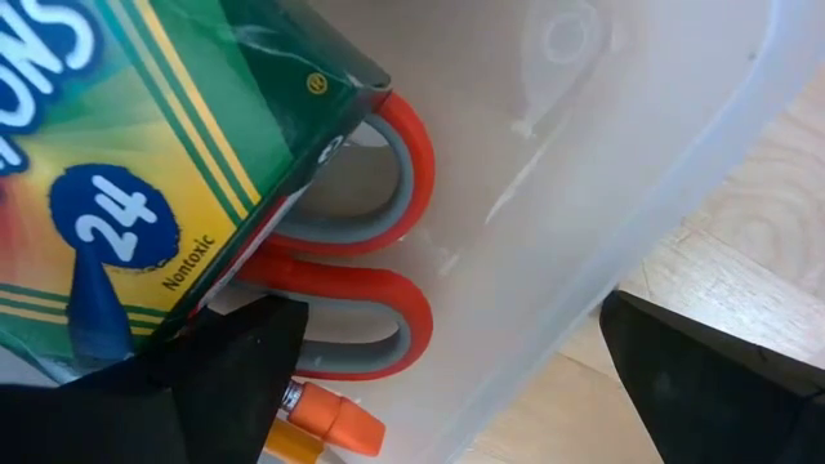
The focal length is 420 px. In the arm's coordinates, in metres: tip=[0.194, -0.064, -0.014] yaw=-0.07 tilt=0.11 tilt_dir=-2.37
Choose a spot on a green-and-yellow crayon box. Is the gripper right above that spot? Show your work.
Green-and-yellow crayon box: at (142, 193)
Spot straight below the gripper: (454, 306)
Error right in the image ≈ -0.047 m
Error up in the image ≈ 0.044 m
Image right, in the arm's axes = (cos(yaw), sin(yaw)) = (cos(-0.07), sin(-0.07)) = (0.998, -0.070)
Image up, in the arm's axes = (-sin(yaw), cos(yaw)) = (0.070, 0.998)
Move = error right × image right + error up × image up = -0.047 × (0.998, -0.070) + 0.044 × (0.070, 0.998) = (-0.044, 0.047) m
Goal = tip + move = (0.194, -0.064) + (-0.044, 0.047) = (0.150, -0.017) m
Distance to move = √((-0.044)² + 0.047²) = 0.064 m
Lined up (within 0.02 m)? 0.064 ≥ 0.02, so no
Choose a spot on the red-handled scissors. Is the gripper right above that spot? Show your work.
Red-handled scissors: at (382, 282)
Spot straight below the gripper: (454, 306)
Error right in the image ≈ -0.017 m
Error up in the image ≈ 0.012 m
Image right, in the arm's axes = (cos(yaw), sin(yaw)) = (cos(-0.07), sin(-0.07)) = (0.998, -0.070)
Image up, in the arm's axes = (-sin(yaw), cos(yaw)) = (0.070, 0.998)
Move = error right × image right + error up × image up = -0.017 × (0.998, -0.070) + 0.012 × (0.070, 0.998) = (-0.016, 0.013) m
Goal = tip + move = (0.194, -0.064) + (-0.016, 0.013) = (0.178, -0.051) m
Distance to move = √((-0.016)² + 0.013²) = 0.021 m
Lined up (within 0.02 m)? 0.021 ≥ 0.02, so no
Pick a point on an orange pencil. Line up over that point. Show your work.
Orange pencil: at (329, 419)
Spot straight below the gripper: (454, 306)
Error right in the image ≈ -0.031 m
Error up in the image ≈ -0.025 m
Image right, in the arm's axes = (cos(yaw), sin(yaw)) = (cos(-0.07), sin(-0.07)) = (0.998, -0.070)
Image up, in the arm's axes = (-sin(yaw), cos(yaw)) = (0.070, 0.998)
Move = error right × image right + error up × image up = -0.031 × (0.998, -0.070) + (-0.025) × (0.070, 0.998) = (-0.033, -0.023) m
Goal = tip + move = (0.194, -0.064) + (-0.033, -0.023) = (0.161, -0.087) m
Distance to move = √((-0.033)² + (-0.023)²) = 0.040 m
Already lined up (within 0.02 m)? 0.040 ≥ 0.02, so no
